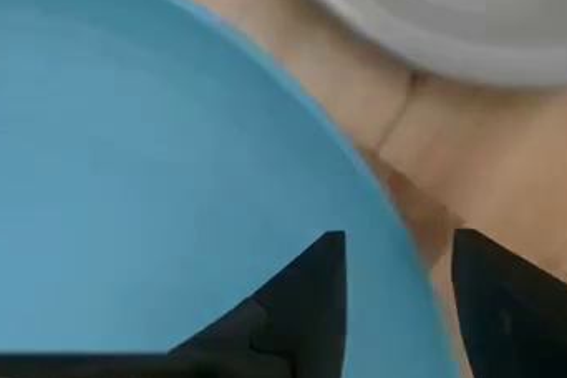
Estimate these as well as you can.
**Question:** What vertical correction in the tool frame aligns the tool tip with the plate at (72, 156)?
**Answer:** Up 0.8 centimetres.

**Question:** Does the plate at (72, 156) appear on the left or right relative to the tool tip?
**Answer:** Left.

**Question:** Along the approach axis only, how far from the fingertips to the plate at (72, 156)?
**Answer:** 3.7 centimetres.

